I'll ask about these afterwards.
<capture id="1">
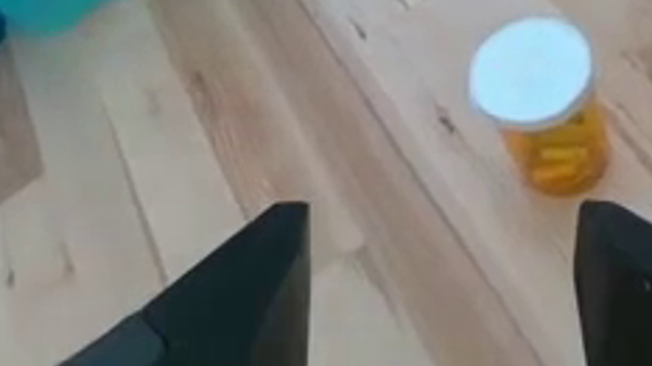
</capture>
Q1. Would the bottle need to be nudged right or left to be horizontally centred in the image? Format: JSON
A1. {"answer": "left"}

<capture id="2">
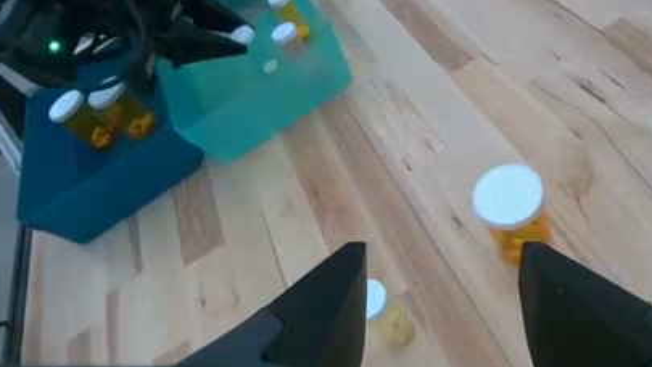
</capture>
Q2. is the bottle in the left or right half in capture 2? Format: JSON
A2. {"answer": "left"}

